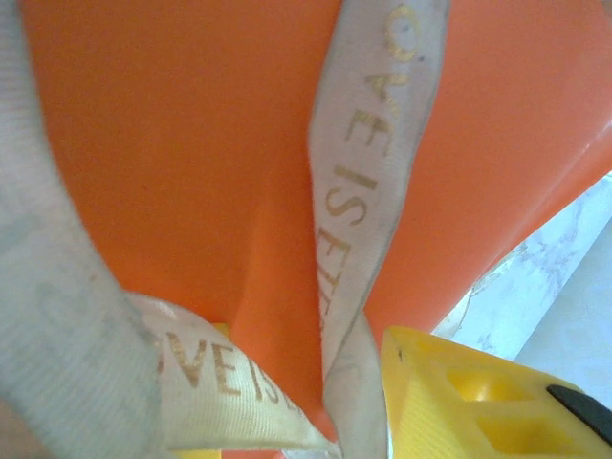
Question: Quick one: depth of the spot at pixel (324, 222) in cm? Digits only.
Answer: 9.6

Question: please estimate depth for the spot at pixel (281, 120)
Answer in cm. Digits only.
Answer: 8.8

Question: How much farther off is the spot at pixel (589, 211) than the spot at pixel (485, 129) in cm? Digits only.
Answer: 28.1

